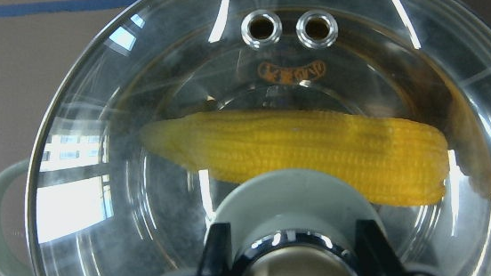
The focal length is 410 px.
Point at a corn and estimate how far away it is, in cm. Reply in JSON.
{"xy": [390, 158], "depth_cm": 21.9}
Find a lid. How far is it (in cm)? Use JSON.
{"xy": [280, 30], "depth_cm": 21.0}
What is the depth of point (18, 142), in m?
0.33
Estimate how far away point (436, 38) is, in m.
0.19
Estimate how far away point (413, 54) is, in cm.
19.9
